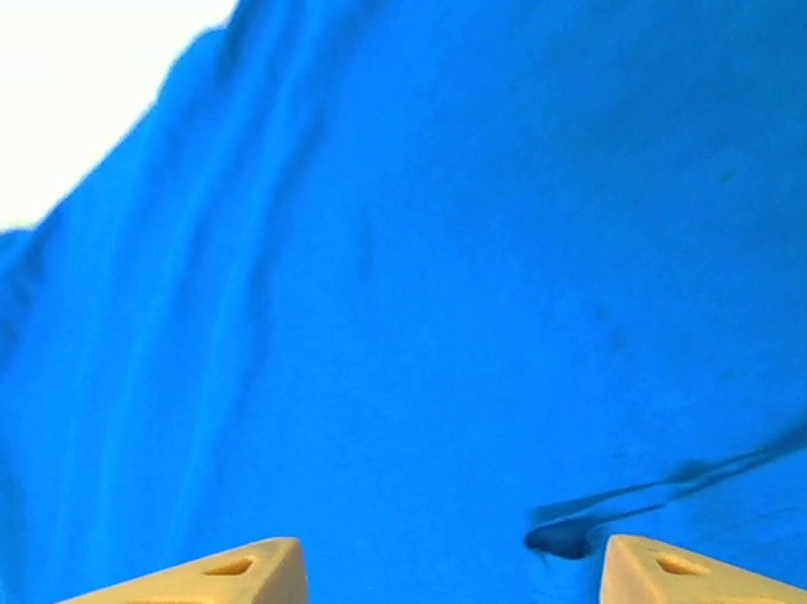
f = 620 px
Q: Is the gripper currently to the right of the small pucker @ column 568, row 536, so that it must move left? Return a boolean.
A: false
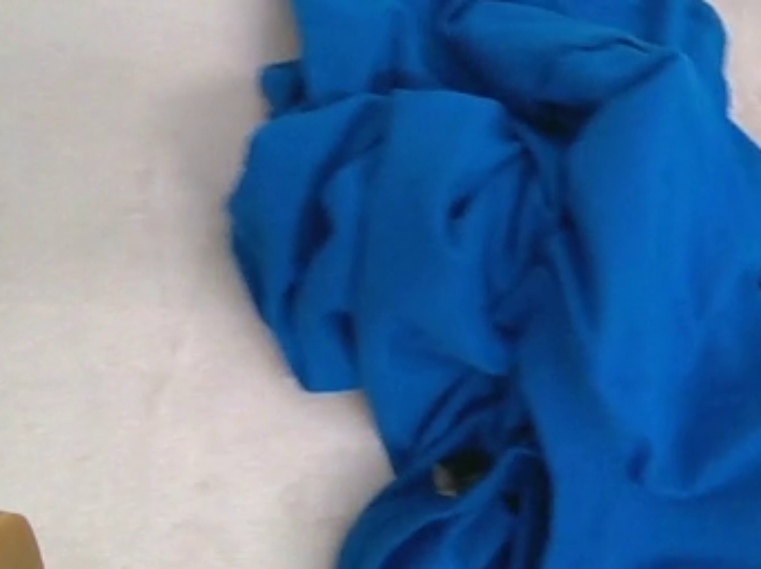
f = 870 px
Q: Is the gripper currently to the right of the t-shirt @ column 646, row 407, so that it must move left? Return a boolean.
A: false
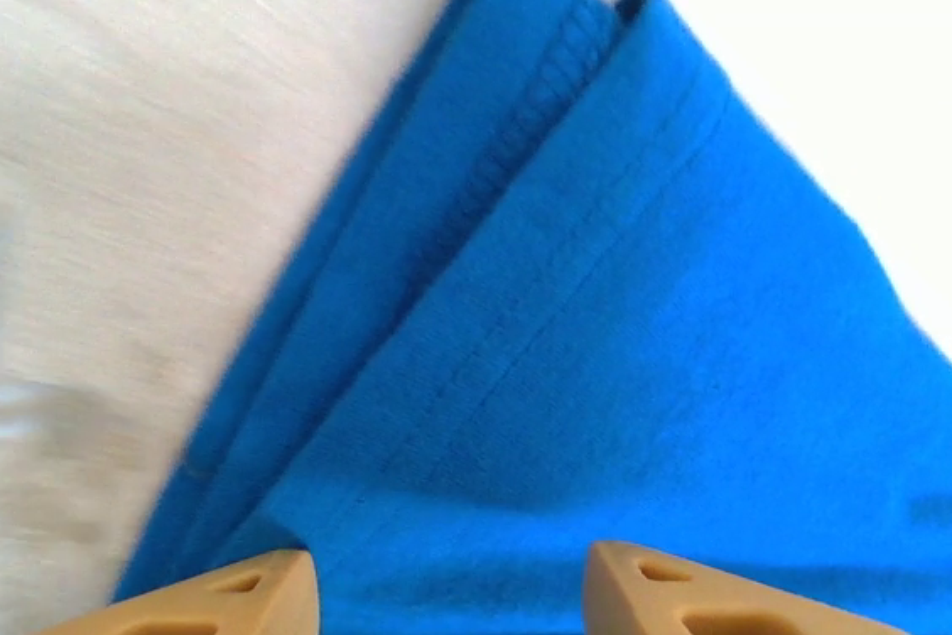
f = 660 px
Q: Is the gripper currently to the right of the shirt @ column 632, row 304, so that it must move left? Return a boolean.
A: false
